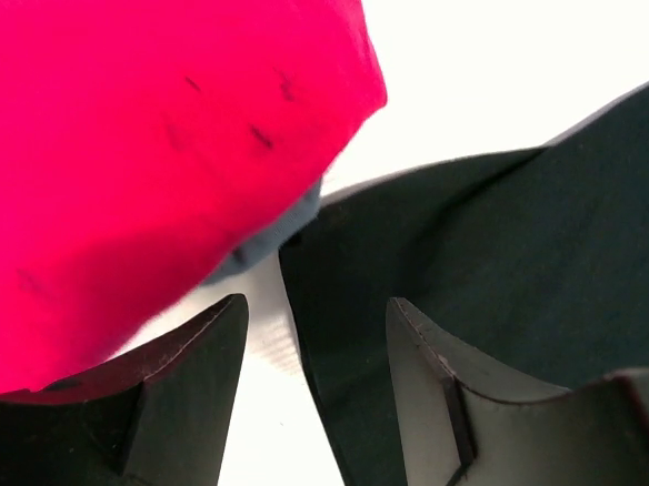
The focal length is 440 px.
Which is closer to where the photo was taken from, point (352,447) or point (175,7)?
Answer:
Point (175,7) is closest.
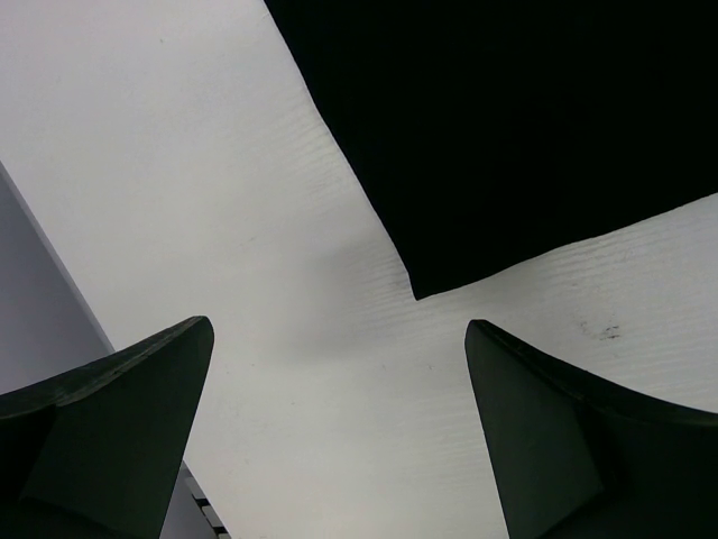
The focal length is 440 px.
Which is closer to where the photo was taken from, point (71,344) or point (84,63)?
Answer:
Point (84,63) is closest.
